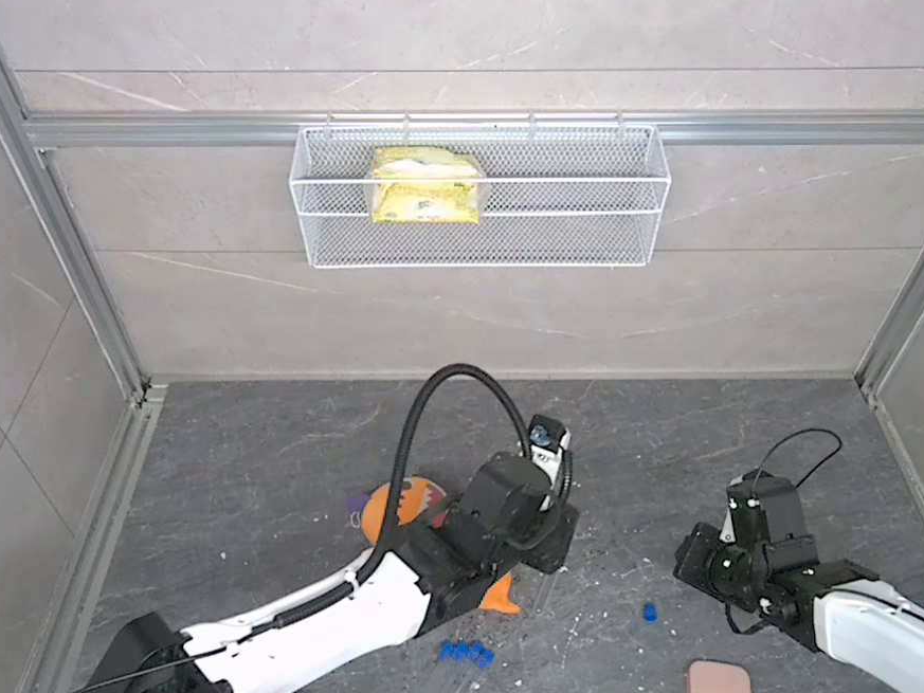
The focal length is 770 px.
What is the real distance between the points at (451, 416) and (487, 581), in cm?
58.3
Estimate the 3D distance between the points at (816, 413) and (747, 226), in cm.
32.6
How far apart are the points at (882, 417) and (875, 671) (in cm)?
79.4
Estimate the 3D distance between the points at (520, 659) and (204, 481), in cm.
52.1
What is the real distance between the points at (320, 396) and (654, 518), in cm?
54.4
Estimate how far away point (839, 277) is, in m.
1.131
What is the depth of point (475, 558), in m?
0.641
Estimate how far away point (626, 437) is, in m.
1.164
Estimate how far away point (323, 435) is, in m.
1.166
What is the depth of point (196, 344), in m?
1.222
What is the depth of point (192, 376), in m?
1.271
